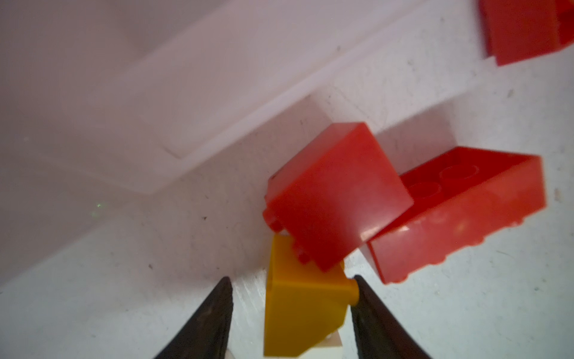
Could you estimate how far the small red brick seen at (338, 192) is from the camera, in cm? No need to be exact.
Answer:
Approximately 6 cm
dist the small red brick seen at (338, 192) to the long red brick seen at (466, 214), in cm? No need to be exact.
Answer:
Approximately 5 cm
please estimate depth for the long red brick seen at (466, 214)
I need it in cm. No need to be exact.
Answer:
Approximately 7 cm
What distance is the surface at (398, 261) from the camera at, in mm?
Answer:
Approximately 71 mm
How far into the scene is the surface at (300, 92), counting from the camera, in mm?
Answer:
Approximately 85 mm
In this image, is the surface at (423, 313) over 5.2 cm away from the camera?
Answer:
Yes
